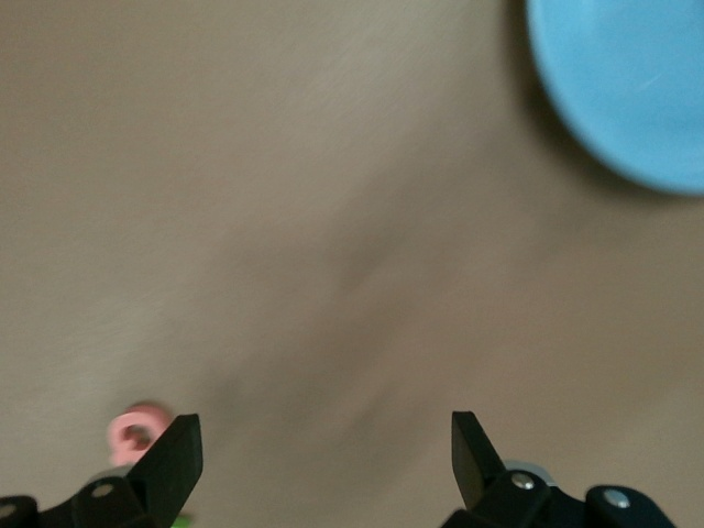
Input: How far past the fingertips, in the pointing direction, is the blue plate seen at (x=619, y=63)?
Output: Approx. 71 mm.
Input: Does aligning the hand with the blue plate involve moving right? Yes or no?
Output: Yes.
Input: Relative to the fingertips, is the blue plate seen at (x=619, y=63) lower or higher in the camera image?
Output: Higher.
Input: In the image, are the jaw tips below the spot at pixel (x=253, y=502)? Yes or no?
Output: No.
